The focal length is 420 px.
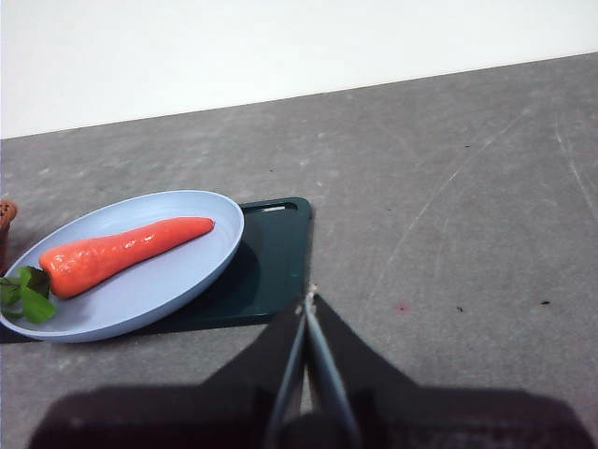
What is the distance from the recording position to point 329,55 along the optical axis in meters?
0.696

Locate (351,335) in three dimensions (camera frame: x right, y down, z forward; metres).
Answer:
(0.011, 0.027, 0.101)

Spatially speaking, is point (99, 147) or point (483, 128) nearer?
point (483, 128)

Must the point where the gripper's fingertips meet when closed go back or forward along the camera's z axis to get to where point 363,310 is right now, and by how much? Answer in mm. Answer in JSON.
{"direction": "forward", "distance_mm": 167}

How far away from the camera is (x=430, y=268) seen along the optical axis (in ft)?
1.028

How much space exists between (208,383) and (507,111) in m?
0.550

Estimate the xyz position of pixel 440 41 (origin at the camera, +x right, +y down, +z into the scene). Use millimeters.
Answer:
(213, -288, 672)

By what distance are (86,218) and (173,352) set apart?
196 mm

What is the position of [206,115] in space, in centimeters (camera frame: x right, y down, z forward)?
(-17.4, -18.7, 73.3)

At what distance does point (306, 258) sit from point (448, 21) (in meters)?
0.509

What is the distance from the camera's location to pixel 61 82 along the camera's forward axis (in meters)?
0.754

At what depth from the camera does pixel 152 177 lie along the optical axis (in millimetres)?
548

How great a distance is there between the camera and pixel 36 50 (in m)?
0.726

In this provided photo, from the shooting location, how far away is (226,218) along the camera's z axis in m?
0.388

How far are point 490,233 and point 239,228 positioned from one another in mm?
201

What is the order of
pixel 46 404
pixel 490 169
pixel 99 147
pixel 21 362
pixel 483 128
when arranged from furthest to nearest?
pixel 99 147
pixel 483 128
pixel 490 169
pixel 21 362
pixel 46 404

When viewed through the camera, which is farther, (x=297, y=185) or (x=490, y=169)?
(x=297, y=185)

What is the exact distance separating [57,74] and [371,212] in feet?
2.175

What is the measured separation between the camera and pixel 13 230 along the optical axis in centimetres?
48.4

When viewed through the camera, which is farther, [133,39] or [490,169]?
[133,39]

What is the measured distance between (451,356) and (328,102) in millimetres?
516

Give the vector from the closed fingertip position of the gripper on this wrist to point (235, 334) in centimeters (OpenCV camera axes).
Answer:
(-5.0, 4.8, 17.0)

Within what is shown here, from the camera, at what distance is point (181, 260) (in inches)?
14.29

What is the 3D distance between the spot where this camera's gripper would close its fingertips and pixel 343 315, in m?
0.172

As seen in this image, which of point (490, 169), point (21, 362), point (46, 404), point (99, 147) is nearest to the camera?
point (46, 404)

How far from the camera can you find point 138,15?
0.685 meters

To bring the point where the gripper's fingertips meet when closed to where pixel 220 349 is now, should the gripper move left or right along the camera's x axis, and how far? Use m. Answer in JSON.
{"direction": "left", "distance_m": 0.058}
